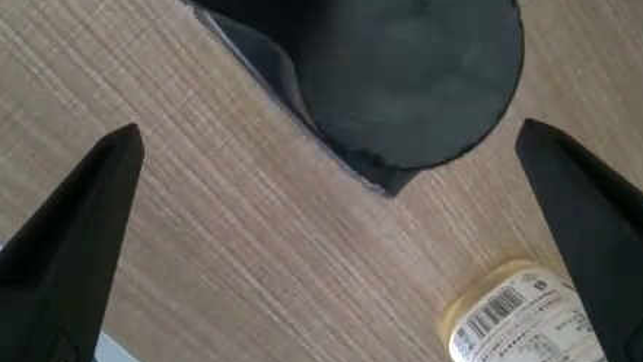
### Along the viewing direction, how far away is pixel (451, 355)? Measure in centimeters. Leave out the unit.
21.4

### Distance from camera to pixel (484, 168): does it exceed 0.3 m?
No

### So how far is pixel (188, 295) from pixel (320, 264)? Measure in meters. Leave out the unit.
0.053

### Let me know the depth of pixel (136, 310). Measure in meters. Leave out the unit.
0.185

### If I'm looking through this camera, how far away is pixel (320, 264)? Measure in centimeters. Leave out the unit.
19.3

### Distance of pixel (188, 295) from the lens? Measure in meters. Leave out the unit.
0.187

